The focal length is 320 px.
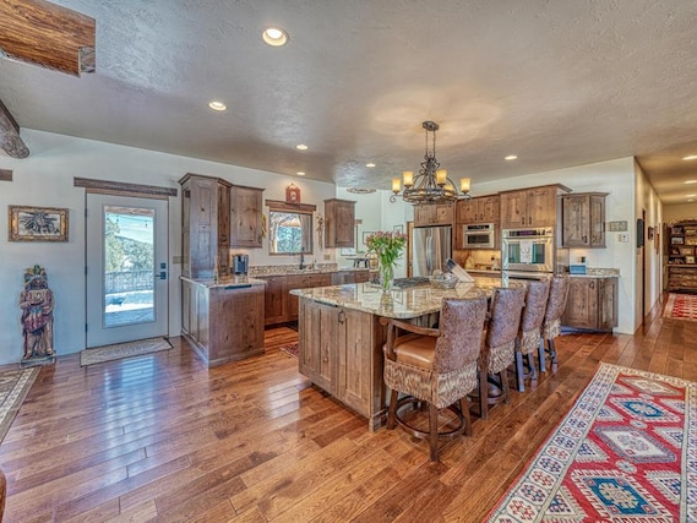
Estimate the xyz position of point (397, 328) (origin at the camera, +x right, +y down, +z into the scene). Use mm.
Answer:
(393, 543, 2588)

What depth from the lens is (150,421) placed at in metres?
2.48

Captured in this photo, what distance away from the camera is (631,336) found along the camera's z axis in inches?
194

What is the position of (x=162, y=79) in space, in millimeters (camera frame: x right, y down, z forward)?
(-1521, -1489, 2602)

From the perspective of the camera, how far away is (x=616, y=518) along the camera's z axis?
162 cm

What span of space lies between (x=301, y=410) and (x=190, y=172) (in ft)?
13.2

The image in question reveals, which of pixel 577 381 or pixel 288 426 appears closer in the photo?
pixel 288 426

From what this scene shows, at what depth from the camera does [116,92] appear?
2846 millimetres

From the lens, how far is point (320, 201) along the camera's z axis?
6.52 metres

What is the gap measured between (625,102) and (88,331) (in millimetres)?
6577

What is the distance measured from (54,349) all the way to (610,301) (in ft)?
25.5

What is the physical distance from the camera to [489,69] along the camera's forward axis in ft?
8.12

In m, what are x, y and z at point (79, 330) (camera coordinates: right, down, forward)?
(-3.49, 0.89, 4.11)

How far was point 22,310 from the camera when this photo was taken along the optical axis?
12.0 ft

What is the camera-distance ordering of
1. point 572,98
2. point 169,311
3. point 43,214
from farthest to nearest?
1. point 169,311
2. point 43,214
3. point 572,98

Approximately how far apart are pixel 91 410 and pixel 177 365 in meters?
1.03

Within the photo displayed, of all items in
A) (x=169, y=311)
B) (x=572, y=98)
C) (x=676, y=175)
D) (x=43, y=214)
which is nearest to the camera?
(x=572, y=98)

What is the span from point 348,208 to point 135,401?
492cm

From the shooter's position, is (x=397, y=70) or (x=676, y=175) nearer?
(x=397, y=70)

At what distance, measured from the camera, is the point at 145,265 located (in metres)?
4.58

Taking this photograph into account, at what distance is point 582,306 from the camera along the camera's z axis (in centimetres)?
515

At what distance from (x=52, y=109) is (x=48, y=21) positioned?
286cm
